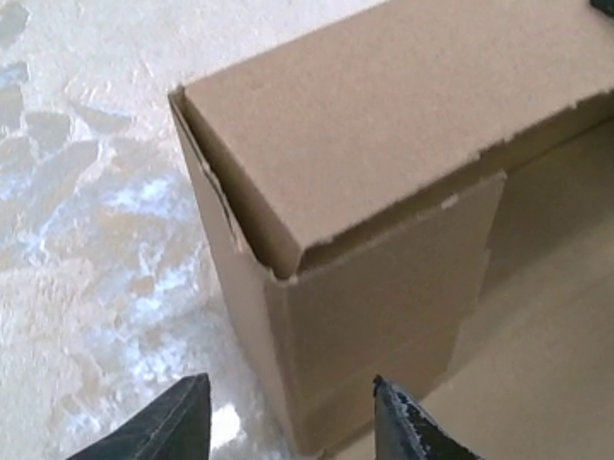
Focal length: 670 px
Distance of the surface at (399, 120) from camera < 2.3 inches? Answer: no
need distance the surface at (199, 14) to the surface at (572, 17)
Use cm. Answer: ~15.5 centimetres
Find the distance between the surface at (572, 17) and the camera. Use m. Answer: Looks like 0.151 metres.
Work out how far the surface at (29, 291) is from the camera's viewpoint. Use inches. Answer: Looks like 8.2 inches.
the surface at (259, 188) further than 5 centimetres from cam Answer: yes
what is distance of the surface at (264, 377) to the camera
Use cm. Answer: Depth: 18.4 centimetres.
